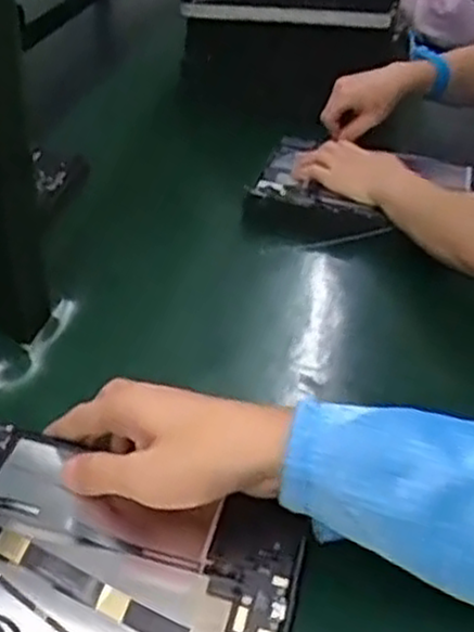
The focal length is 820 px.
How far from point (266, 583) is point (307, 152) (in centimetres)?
48.6

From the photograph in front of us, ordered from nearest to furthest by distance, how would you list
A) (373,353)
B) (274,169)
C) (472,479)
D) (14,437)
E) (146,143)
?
(472,479), (14,437), (373,353), (274,169), (146,143)

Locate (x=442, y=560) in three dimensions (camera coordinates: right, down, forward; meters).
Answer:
(0.101, 0.121, 0.428)

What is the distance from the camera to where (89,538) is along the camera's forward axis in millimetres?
437

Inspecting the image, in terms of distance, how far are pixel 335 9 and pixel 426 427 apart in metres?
0.606

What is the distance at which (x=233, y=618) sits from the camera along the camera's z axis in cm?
40.9

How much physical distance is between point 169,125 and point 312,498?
73.7cm

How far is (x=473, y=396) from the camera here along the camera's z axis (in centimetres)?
72.6

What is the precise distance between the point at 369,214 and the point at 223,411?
0.341 meters

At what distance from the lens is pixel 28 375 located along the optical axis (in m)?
0.568

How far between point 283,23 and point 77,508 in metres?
0.643

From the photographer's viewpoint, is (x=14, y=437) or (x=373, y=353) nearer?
(x=14, y=437)

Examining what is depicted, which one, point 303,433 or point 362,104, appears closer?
point 303,433

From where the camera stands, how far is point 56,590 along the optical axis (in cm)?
41.5

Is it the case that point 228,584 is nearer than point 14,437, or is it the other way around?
point 228,584

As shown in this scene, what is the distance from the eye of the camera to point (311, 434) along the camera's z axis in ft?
1.397

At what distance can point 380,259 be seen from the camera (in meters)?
0.716

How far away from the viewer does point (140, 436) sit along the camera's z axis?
1.444ft

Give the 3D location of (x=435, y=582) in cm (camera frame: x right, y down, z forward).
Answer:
(10.0, 13.5, 43.9)

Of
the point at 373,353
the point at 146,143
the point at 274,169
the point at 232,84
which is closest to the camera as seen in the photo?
the point at 373,353

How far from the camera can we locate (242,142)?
1040 mm

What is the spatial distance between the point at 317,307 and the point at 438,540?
0.897 feet

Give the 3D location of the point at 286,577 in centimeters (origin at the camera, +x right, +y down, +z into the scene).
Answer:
(2.4, 13.0, 42.4)
